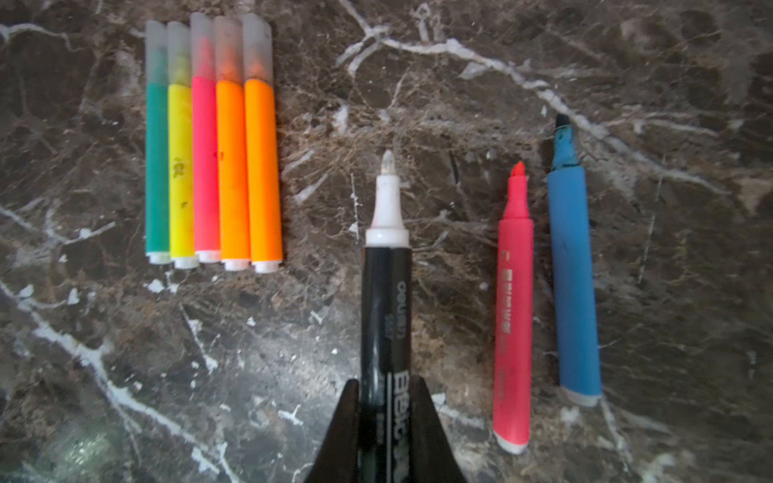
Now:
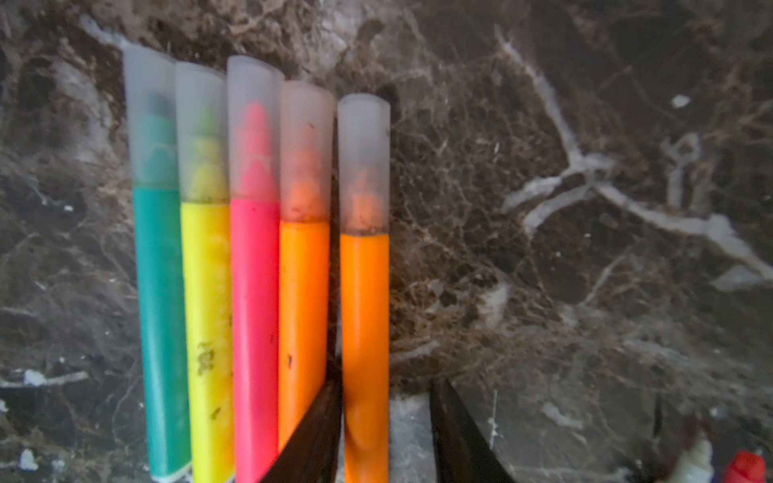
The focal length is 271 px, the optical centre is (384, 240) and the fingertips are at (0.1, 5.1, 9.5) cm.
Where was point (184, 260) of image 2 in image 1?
[168, 117]
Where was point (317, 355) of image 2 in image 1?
[238, 154]
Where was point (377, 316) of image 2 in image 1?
[266, 123]
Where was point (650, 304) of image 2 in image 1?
[428, 97]
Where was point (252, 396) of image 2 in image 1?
[203, 185]
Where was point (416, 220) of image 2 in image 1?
[292, 83]
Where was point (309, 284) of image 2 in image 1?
[230, 113]
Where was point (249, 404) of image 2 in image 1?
[200, 186]
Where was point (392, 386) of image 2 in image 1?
[290, 186]
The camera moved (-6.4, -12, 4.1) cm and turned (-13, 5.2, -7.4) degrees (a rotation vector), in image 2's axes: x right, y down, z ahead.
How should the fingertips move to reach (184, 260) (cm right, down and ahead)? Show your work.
In image 1: (168, 117)
Lens distortion: small
Without the rotation = (168, 117) rotated by (13, -5.2, 7.4) degrees = (109, -22)
Disparity in y = -22 - 260 = -282 px
Pixels from centre = -22 - 240 = -262 px
Depth = (focal length × move down - pixels from centre × move ahead) / disparity = (271 × (-12) - (-262) × 4.1) / (-282) = (-3252 - (-1074.2)) / (-282) = -2177.8 / (-282) = 7.7 cm
Right of the camera = (x - centre x) × depth / focal length = (184 - 384) × 7.7 / 271 = -5.7 cm
Down from the camera = (y - centre y) × depth / focal length = (260 - 240) × 7.7 / 271 = 0.6 cm
Offset = (right, down, depth) - fingertips = (-5.7, 0.6, 7.7) - (0.1, 5.1, 9.5) = (-5.8, -4.5, -1.8) cm
If I closed now, would that point be between the fingertips? no
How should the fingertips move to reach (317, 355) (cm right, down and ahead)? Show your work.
In image 1: (238, 154)
Lens distortion: small
Without the rotation = (238, 154) rotated by (13, -5.2, 7.4) degrees = (203, 48)
Disparity in y = 48 - 355 = -307 px
Pixels from centre = 48 - 240 = -192 px
Depth = (focal length × move down - pixels from centre × move ahead) / disparity = (271 × (-12) - (-192) × 4.1) / (-307) = (-3252 - (-787.2)) / (-307) = -2464.8 / (-307) = 8.0 cm
Right of the camera ≈ -2.0 cm
Down from the camera ≈ 3.2 cm
Offset = (right, down, depth) - fingertips = (-2.0, 3.2, 8.0) - (0.1, 5.1, 9.5) = (-2.1, -1.9, -1.5) cm
If I closed now, would that point be between the fingertips? no
